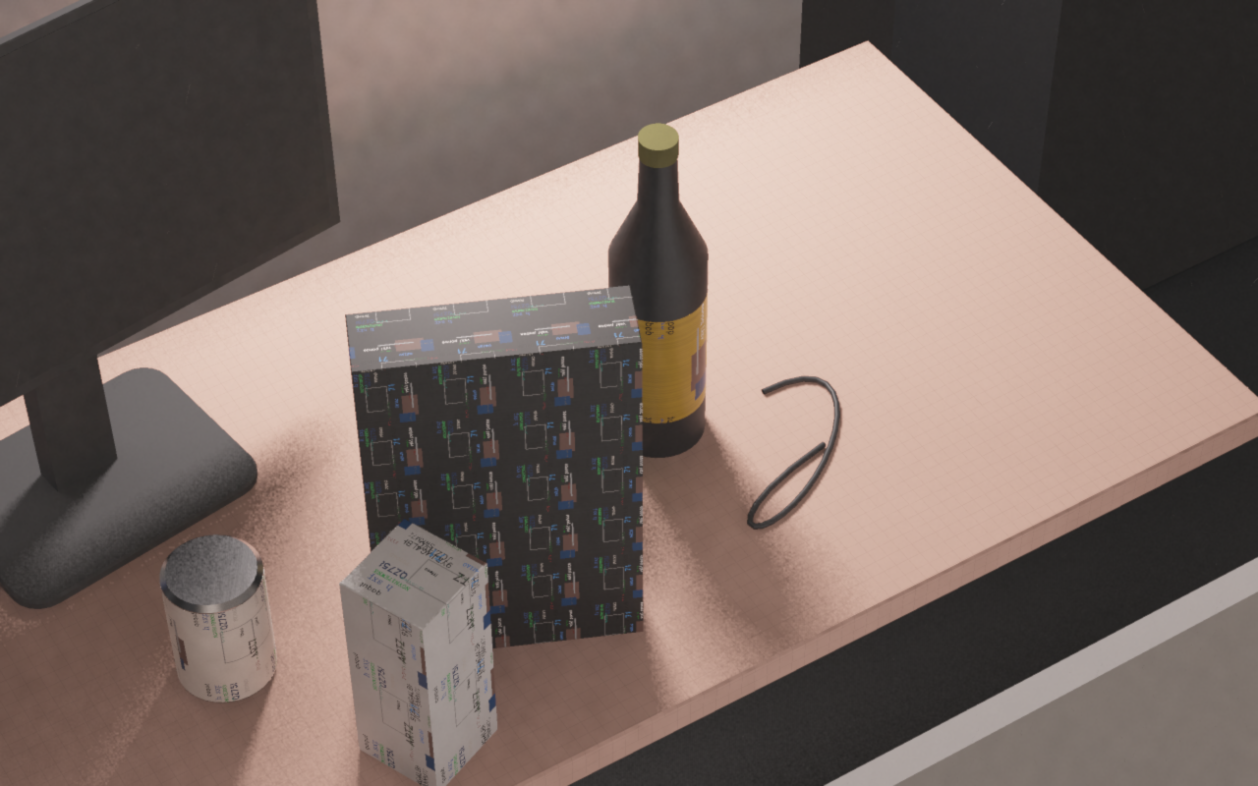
camera depth of the spot at (662,435) ... 2.22 m.
range to the bottle near (665,297) ... 2.11 m.
d(the spot at (408,13), the can near (218,618)) ... 0.67 m.
viewer distance to the box near (420,654) ... 1.90 m.
how much farther the spot at (408,13) is than the can near (218,618) ... 0.44 m.
depth reading for the spot at (65,492) ... 2.20 m.
distance from the bottle near (665,297) to the box near (420,654) ... 0.37 m.
the spot at (207,84) z-depth ... 2.04 m.
